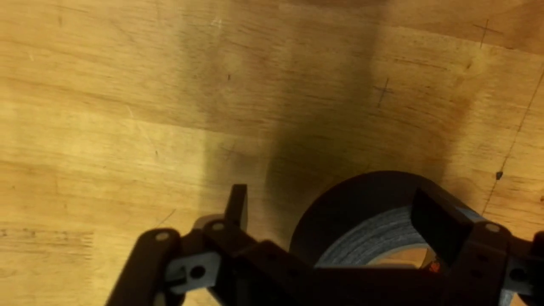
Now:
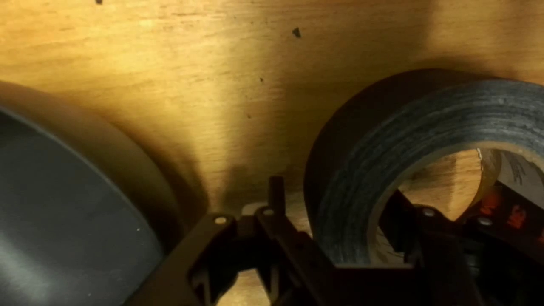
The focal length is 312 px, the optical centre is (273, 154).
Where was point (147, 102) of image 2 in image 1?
out of view
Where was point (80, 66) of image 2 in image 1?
out of view
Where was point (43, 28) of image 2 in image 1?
out of view
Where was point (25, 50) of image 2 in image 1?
out of view
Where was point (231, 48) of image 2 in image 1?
out of view
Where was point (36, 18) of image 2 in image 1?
out of view
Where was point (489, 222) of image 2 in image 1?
on the gripper
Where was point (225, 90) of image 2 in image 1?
out of view
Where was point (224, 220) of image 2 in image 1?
on the gripper
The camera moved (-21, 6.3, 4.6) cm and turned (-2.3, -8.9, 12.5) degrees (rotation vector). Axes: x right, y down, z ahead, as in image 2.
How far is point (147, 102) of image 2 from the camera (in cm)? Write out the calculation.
Match in image 1: out of view, so can't triangulate
Depth: about 15.7 cm
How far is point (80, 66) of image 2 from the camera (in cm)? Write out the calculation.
Match in image 1: out of view, so can't triangulate
Depth: about 15.0 cm
